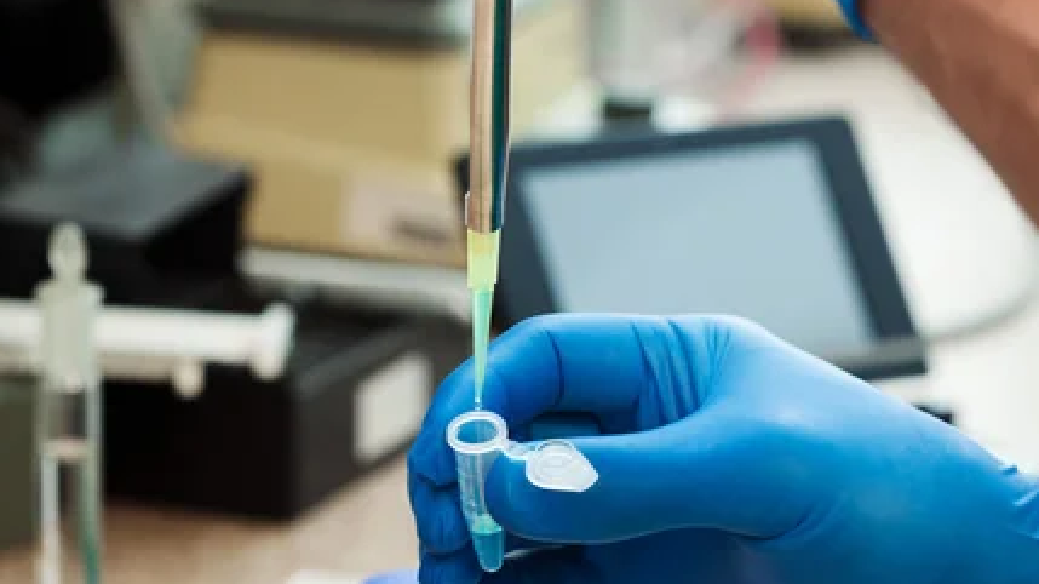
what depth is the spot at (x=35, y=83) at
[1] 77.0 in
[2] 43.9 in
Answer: 1
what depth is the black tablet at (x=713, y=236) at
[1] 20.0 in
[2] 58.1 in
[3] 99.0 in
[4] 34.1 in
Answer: 2
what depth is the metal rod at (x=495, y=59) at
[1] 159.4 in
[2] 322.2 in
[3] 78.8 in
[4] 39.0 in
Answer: 4
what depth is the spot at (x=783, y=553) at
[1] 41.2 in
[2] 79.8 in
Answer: 1
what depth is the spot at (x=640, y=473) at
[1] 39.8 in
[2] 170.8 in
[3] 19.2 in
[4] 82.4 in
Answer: 1
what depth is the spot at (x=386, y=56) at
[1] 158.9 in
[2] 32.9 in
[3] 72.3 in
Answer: 3
